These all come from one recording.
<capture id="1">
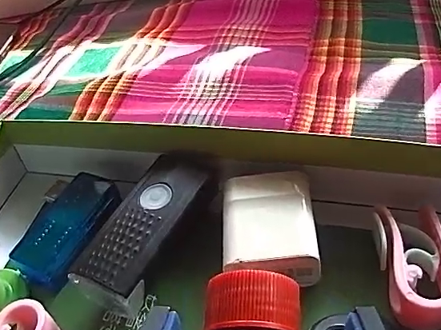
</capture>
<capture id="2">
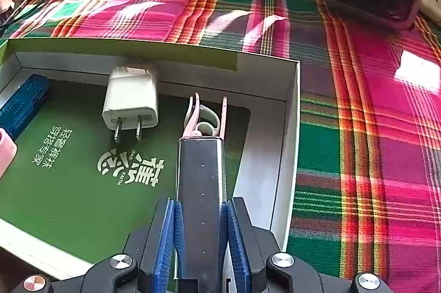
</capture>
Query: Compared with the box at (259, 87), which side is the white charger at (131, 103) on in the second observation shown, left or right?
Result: left
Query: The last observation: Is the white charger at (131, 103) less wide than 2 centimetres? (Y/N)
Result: N.
